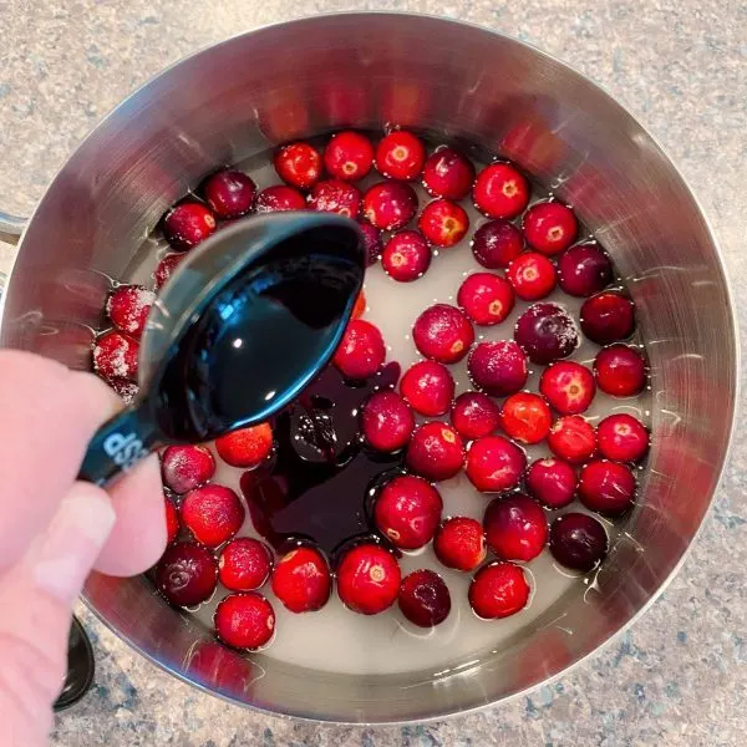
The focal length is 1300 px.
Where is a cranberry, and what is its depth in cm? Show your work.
Pixel: (408, 512)
Edges: (407, 549), (410, 474)
Apparent span = √((410 − 407)² + (549 − 474)²) = 75 px
Physical span ≈ 1.9 cm
Distance = focal length × physical span ÷ apparent span = 1300 × 1.9 ÷ 75 = 32.9 cm
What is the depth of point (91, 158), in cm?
30.6
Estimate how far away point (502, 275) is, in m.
0.35
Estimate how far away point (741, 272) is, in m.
0.34
